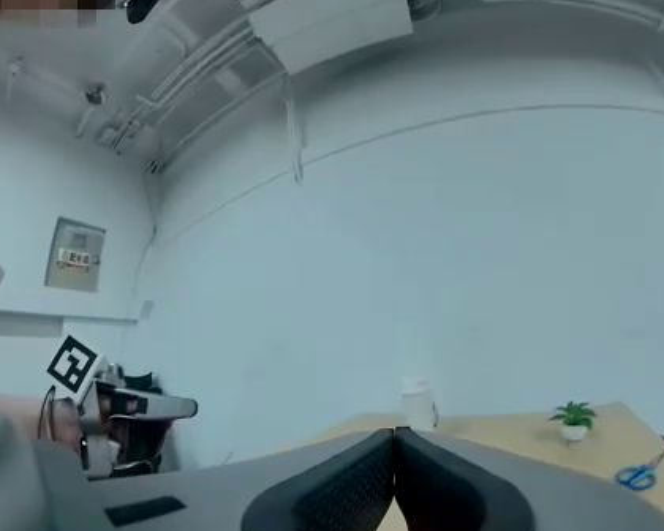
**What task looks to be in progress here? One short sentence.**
Someone seems to be working with hand-held grippers near a table, but the exact task isn't clear.

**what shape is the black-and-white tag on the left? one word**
Square

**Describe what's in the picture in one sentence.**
A wide-angle gripper view of a pale-walled room with exposed ceiling pipes, a second gripper device with a black-and-white tag on the left, and a light wood table holding a white container, a small potted plant and blue-handled scissors.

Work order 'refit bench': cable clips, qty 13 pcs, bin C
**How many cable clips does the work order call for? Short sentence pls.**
The work order calls for 13 pcs of cable clips.

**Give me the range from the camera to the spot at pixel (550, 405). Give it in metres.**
0.573 metres

